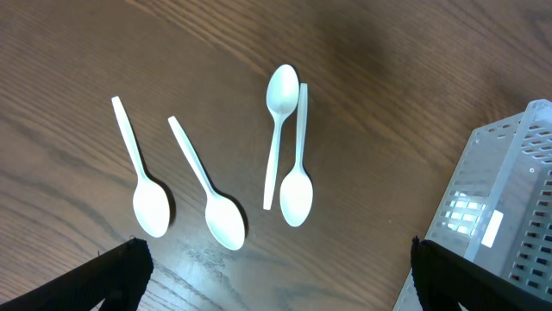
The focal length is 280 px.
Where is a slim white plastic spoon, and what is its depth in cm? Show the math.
Location: (282, 92)
Endpoints: (266, 209), (286, 65)
Size in pixels = sqrt((286 - 266)**2 + (209 - 65)**2) = 145 px
True size ~ 16.9 cm
Distance from the camera = focal length * true size / size in pixels = 280 * 16.9 / 145 = 32.6 cm
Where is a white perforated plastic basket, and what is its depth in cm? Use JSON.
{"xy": [503, 158], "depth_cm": 26.9}
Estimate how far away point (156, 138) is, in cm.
32.4
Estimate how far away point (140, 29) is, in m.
0.334
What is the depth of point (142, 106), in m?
0.326
